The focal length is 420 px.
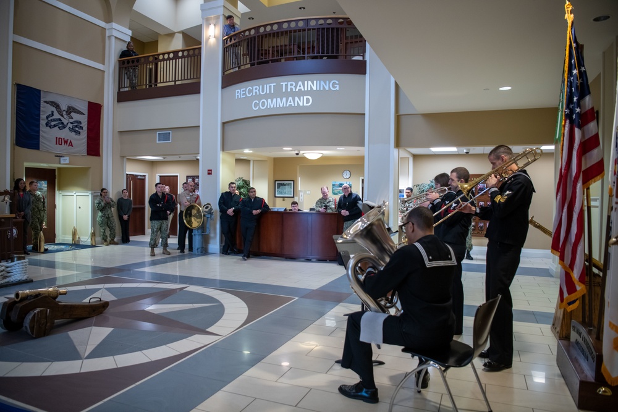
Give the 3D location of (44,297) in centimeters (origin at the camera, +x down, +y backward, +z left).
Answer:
(97, -446, 279)

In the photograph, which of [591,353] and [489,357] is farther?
[489,357]

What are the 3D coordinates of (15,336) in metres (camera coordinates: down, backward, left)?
(1.32, -4.29, 2.98)

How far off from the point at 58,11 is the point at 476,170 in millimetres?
11930

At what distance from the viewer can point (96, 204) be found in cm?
1198

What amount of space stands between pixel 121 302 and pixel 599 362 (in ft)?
17.2

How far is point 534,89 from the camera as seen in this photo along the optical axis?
276 inches

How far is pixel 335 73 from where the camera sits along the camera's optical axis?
962cm

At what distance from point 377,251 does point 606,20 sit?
3.69 meters

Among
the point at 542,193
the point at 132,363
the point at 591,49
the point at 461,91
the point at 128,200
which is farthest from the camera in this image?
the point at 128,200

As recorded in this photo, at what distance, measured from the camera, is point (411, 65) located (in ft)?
19.4

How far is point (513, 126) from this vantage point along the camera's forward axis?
8.43m

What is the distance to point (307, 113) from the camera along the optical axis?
984 centimetres

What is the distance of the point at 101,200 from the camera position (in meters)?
11.9

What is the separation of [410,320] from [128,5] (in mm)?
13729

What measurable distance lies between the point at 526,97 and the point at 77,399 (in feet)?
25.8

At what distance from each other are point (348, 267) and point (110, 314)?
364cm

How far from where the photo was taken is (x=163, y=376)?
11.1 ft

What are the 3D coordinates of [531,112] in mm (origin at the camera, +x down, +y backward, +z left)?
(-1849, -8320, -4374)

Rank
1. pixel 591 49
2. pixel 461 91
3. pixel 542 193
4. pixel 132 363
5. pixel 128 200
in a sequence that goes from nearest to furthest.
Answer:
pixel 132 363 → pixel 591 49 → pixel 461 91 → pixel 542 193 → pixel 128 200

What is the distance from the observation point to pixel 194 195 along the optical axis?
1070 cm

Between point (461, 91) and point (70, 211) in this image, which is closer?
point (461, 91)
